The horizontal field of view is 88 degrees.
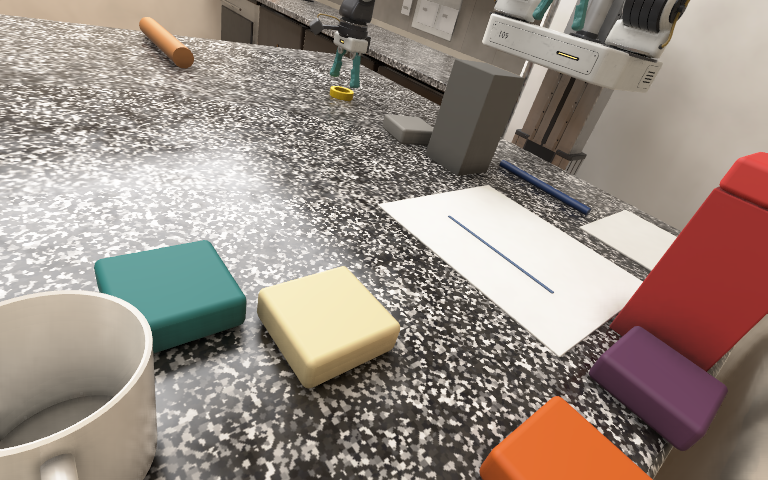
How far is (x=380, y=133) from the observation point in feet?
2.723

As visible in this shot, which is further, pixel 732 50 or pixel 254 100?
pixel 732 50

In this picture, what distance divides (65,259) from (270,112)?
0.507m

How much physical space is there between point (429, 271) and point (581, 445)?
9.05 inches

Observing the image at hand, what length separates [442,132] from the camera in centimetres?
73.8

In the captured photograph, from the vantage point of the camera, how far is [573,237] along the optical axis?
0.633m

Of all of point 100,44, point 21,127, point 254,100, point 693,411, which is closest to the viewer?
point 693,411

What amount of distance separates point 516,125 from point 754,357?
1187mm

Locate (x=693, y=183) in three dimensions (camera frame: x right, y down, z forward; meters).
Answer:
(0.940, -0.172, 1.217)

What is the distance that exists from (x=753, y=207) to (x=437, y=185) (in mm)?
408

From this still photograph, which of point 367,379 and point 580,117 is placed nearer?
point 367,379

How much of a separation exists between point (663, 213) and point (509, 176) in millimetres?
817

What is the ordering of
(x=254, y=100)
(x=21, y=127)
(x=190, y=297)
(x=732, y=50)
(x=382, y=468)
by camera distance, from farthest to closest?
1. (x=732, y=50)
2. (x=254, y=100)
3. (x=21, y=127)
4. (x=190, y=297)
5. (x=382, y=468)

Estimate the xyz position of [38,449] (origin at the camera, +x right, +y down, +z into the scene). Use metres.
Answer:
(-0.131, 0.079, 0.152)

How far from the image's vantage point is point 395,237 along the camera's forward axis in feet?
1.665

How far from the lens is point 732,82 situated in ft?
3.634

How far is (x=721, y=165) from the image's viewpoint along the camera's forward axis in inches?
45.63

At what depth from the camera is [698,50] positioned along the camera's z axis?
115.0cm

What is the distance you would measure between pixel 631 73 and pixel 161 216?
1048 mm

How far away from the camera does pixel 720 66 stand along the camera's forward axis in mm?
1120

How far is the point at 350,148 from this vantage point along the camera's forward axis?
0.722 meters

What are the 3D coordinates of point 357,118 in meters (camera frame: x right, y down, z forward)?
(-0.058, -0.266, 0.877)
